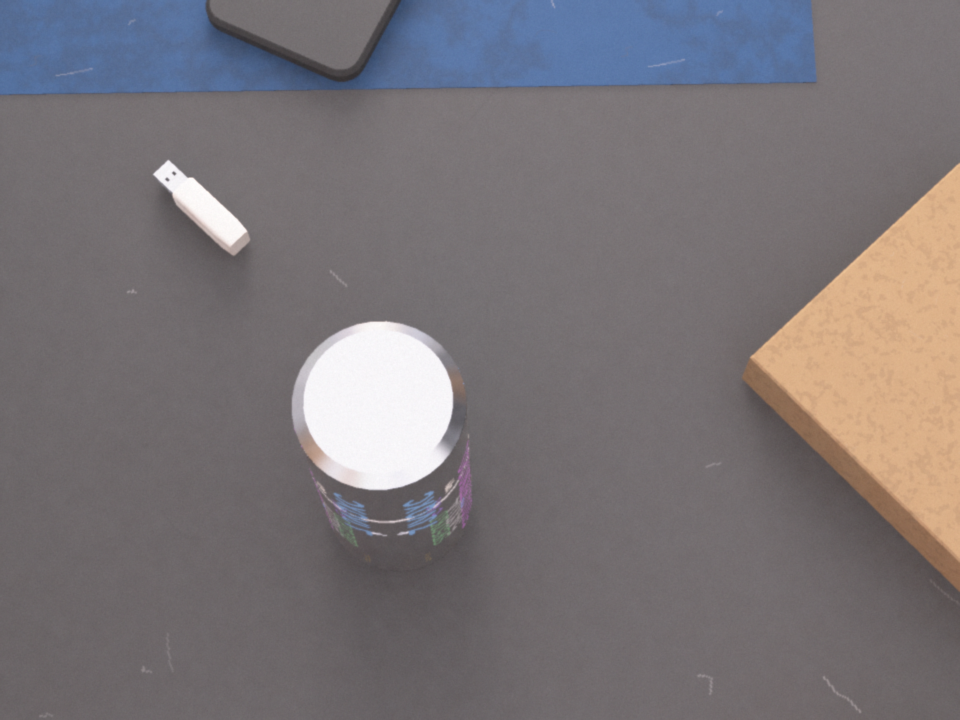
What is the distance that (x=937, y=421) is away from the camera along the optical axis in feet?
2.28

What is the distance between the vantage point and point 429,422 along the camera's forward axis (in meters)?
0.58

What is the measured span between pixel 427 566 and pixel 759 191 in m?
0.19

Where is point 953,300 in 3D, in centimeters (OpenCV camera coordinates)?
(17.2, -2.2, 70.8)

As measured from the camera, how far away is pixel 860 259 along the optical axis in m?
0.71

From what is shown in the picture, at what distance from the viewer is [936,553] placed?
0.69m

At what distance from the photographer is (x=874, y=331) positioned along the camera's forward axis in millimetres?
704

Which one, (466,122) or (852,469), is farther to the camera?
(466,122)

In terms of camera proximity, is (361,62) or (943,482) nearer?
(943,482)

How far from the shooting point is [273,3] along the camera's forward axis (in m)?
0.77

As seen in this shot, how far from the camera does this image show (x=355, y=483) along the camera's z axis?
1.912 ft

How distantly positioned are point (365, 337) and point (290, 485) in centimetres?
14.0

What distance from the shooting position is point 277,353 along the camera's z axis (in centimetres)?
73.3

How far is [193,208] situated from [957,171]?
28.6 cm

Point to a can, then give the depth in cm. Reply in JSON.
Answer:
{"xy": [387, 443], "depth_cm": 58.3}

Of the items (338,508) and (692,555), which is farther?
(692,555)

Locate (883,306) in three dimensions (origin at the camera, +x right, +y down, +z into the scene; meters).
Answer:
(0.146, -0.019, 0.707)

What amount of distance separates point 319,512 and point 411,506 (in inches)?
4.35
